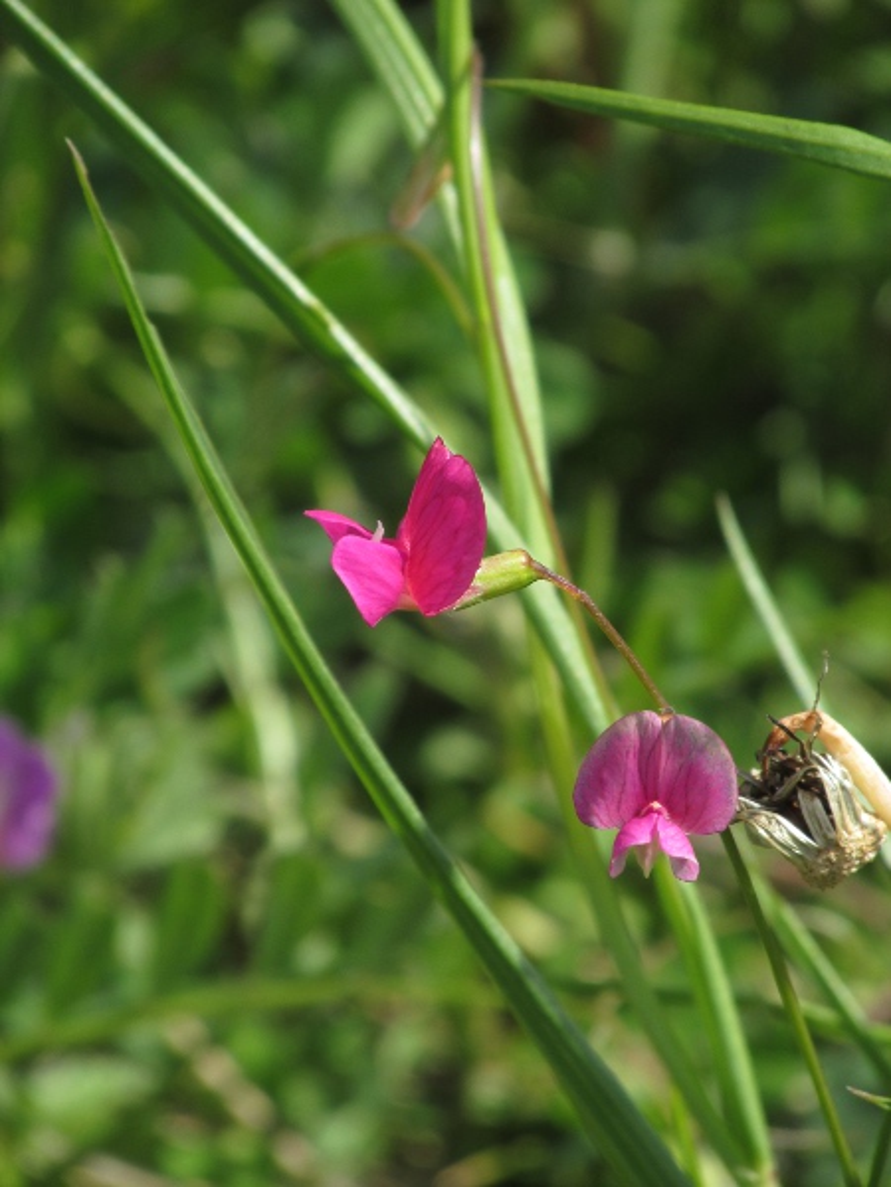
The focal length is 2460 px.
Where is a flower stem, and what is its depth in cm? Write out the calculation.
Pixel: (606, 632)
Edges: (533, 558), (674, 711)
Size in pixels = √((674 − 533)² + (711 − 558)²) = 208 px
Real size ≈ 1.5 cm
Depth = focal length × real size / size in pixels = 2460 × 1.5 / 208 = 17.7 cm
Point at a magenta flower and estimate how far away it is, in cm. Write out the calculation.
Pixel: (416, 543)
Edges: (353, 600), (478, 485)
Size in pixels = √((478 − 353)² + (600 − 485)²) = 170 px
Real size ≈ 1.3 cm
Depth = focal length × real size / size in pixels = 2460 × 1.3 / 170 = 18.8 cm
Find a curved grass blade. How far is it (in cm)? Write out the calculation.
Pixel: (765, 602)
Edges: (717, 497), (808, 703)
Size in pixels = √((808 − 717)² + (703 − 497)²) = 225 px
Real size ≈ 2.1 cm
Depth = focal length × real size / size in pixels = 2460 × 2.1 / 225 = 23.0 cm
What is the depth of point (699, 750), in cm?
18.1
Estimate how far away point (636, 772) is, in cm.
18.4
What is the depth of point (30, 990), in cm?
30.3
